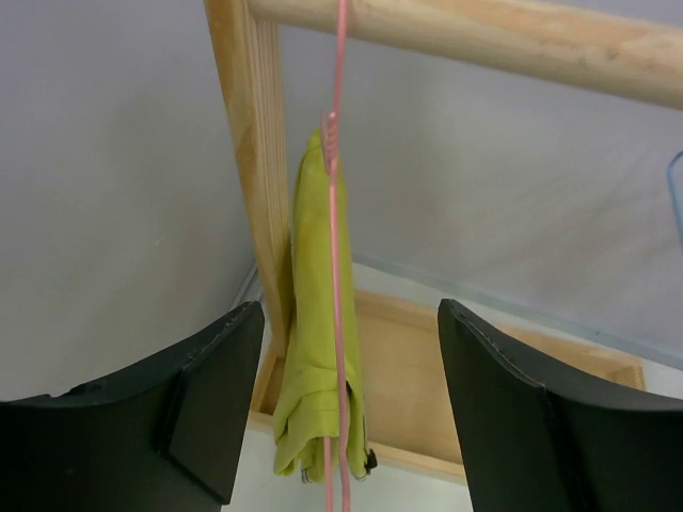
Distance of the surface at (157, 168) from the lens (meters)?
0.419 meters
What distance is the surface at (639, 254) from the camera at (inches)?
23.1 inches
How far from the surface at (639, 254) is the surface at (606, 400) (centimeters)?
64.8 centimeters
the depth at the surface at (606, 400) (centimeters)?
6.0 centimeters
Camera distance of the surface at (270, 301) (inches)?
16.7 inches
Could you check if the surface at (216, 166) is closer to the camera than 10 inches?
No
